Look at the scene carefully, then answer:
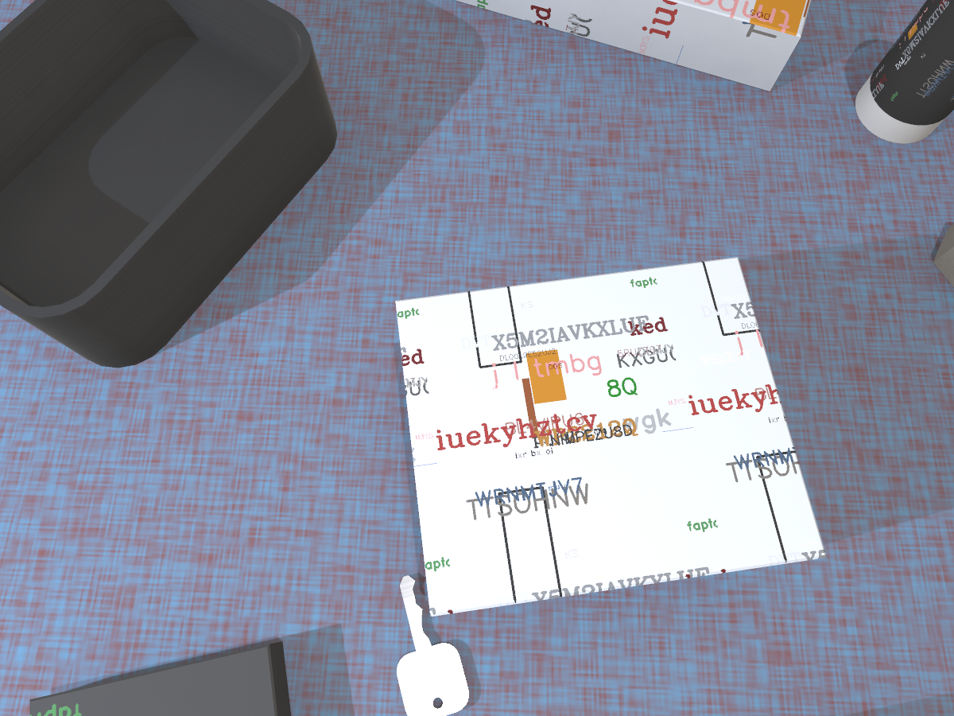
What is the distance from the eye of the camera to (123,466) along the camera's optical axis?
1.020 ft

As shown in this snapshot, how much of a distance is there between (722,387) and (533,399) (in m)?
0.066

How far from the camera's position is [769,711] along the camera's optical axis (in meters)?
0.278

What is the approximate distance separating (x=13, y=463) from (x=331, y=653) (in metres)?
0.168

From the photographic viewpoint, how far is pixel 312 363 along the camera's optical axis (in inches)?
12.87

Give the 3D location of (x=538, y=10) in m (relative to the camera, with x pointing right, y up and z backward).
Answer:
(0.034, 0.192, -0.385)

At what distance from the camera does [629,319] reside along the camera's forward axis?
249mm

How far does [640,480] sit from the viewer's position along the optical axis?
23.0 centimetres

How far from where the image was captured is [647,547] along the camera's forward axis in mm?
223

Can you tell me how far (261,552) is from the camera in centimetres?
29.9

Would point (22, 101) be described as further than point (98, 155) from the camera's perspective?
No

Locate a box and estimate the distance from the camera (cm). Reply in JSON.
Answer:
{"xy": [597, 437], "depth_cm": 23.5}

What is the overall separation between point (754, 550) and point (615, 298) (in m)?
0.096

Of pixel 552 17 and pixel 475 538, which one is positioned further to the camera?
pixel 552 17

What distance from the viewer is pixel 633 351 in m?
0.245

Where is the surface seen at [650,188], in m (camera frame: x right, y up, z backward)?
(0.090, 0.088, -0.359)

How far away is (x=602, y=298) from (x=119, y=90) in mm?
296

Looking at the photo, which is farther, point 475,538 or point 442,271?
point 442,271
